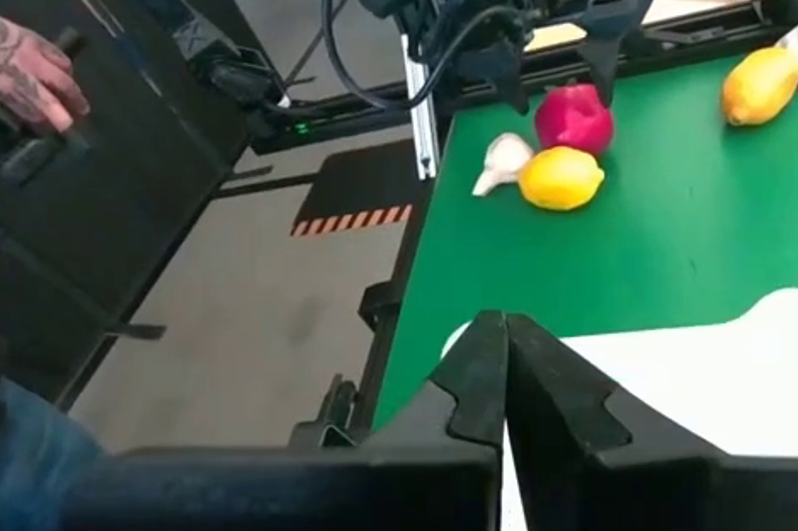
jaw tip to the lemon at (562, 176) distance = 35.0 cm.
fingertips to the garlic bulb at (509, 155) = 39.4 cm.
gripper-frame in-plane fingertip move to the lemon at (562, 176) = 7.3 cm to the right, 5.5 cm down.
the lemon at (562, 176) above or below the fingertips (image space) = Above.
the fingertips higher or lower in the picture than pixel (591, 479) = Higher.
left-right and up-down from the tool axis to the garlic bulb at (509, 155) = 3.5 cm to the right, 4.9 cm down.
